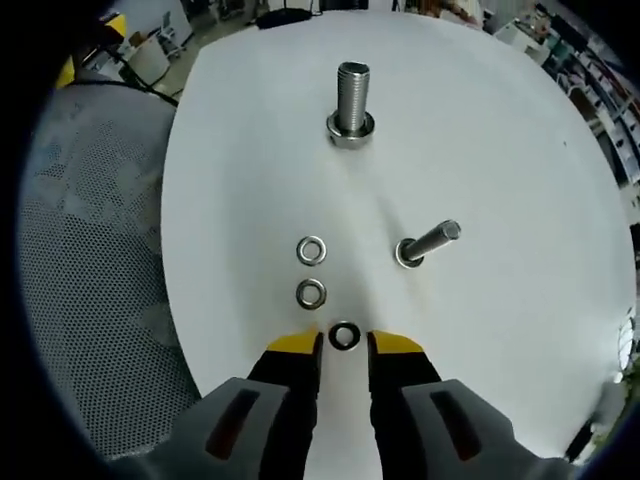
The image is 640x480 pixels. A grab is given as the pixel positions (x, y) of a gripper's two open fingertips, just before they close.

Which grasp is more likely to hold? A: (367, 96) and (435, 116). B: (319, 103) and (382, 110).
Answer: B

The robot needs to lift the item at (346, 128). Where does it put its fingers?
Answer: [[332, 95], [373, 111]]

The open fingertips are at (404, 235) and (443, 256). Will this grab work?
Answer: Yes

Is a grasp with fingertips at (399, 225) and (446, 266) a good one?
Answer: Yes

